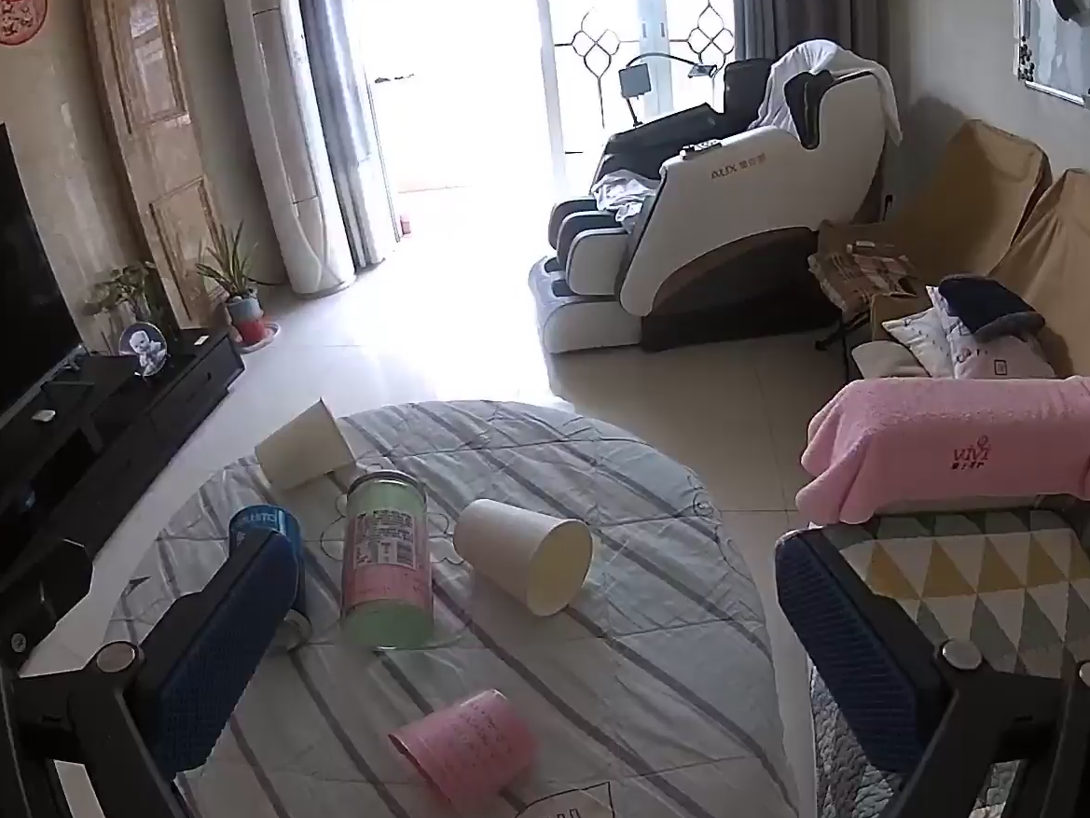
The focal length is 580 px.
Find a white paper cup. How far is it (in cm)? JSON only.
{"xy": [535, 556], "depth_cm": 37.0}
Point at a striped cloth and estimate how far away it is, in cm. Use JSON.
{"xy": [644, 690], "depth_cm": 33.5}
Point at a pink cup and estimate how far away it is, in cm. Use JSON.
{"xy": [474, 745], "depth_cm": 26.9}
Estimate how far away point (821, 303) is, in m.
1.930
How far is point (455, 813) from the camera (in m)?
0.272
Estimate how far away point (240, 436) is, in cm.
181.9
